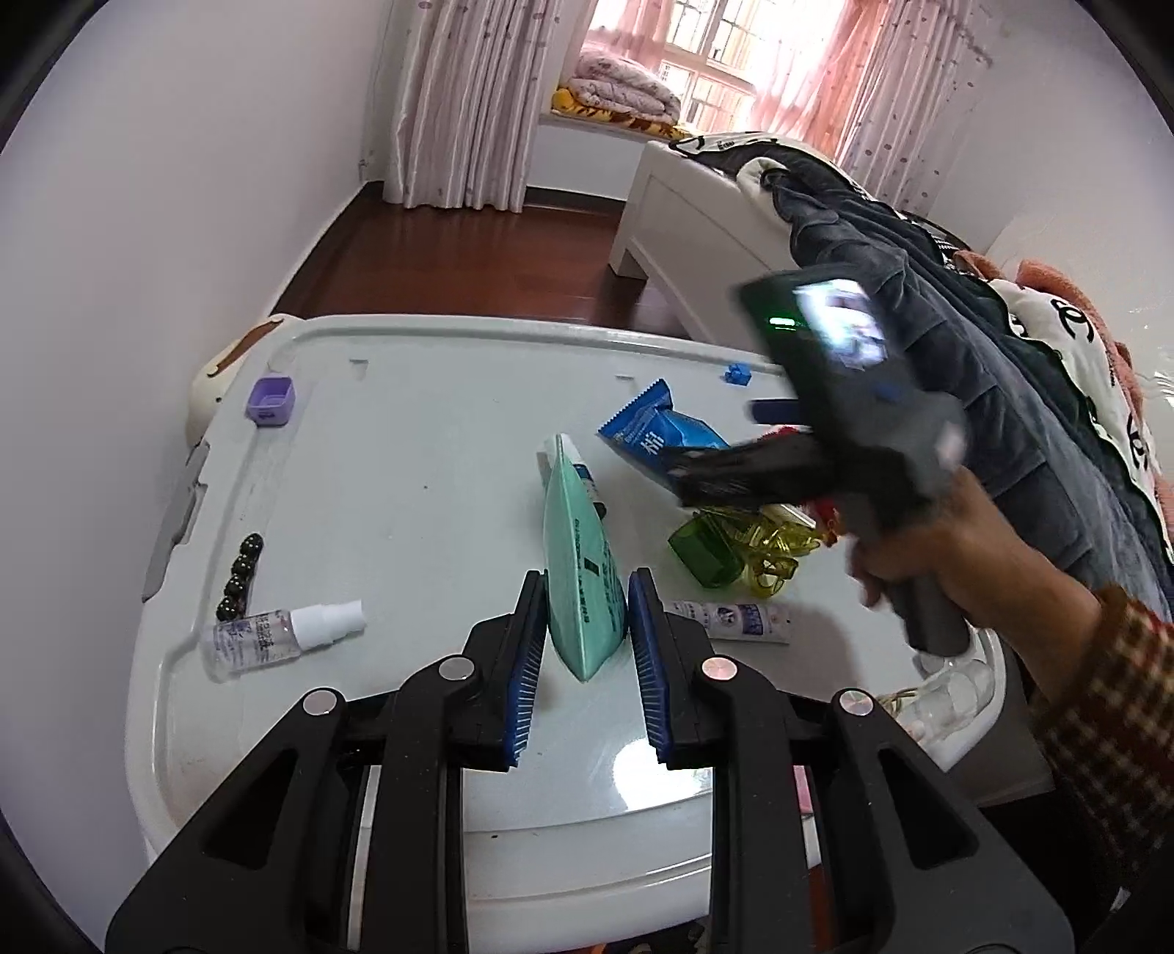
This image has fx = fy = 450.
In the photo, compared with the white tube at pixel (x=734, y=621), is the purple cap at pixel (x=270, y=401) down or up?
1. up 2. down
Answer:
1
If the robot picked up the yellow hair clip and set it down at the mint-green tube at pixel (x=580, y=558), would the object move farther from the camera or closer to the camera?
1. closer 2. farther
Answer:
1
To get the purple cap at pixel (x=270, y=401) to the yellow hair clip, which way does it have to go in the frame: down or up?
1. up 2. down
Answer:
2
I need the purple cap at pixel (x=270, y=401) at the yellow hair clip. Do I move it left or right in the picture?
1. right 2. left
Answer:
1
